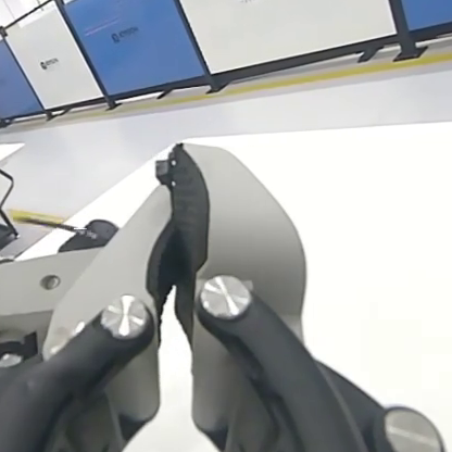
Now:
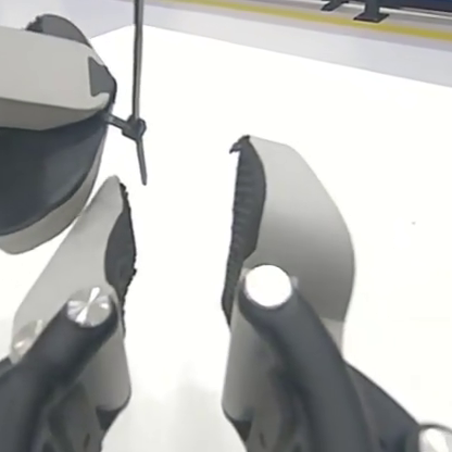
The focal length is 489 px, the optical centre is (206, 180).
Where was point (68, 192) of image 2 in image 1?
moved
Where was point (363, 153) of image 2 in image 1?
[400, 211]
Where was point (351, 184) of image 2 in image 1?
[394, 244]
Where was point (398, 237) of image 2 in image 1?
[447, 286]
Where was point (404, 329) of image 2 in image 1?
out of view
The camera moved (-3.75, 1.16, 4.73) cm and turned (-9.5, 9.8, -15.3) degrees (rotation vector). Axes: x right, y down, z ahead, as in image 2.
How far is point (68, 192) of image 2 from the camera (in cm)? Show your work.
In image 1: it moved, so can't triangulate
Depth ≈ 10.8 cm
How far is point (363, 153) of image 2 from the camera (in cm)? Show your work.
In image 1: (400, 211)
Lens distortion: small
Corrected for the turn = (400, 211) rotated by (9.5, -9.8, 15.3) degrees = (305, 168)
Shift in x = 305 - 363 = -58 px
Pixels from centre = 305 - 206 = 99 px
Depth = (focal length × move right - pixels from centre × move ahead) / shift = (489 × (-3.75) - 99 × 4.73) / (-58) = (-1833.75 - 468.27) / (-58) = -2302.02 / (-58) = 39.7 cm
